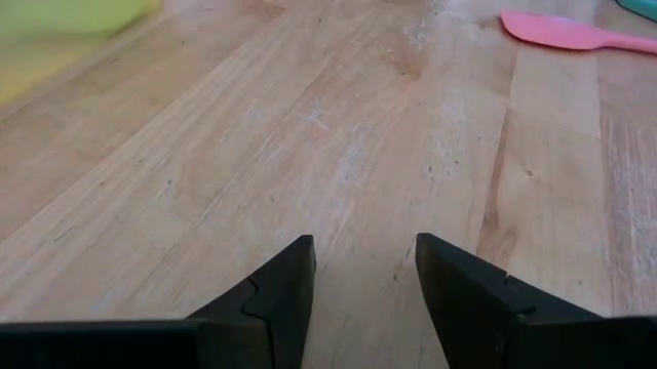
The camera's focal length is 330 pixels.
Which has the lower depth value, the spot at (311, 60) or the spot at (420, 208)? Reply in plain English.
Going with the spot at (420, 208).

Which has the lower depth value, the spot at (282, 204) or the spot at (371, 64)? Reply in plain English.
Going with the spot at (282, 204).

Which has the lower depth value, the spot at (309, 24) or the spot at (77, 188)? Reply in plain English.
Going with the spot at (77, 188).

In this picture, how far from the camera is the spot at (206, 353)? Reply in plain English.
That's 37 millimeters.

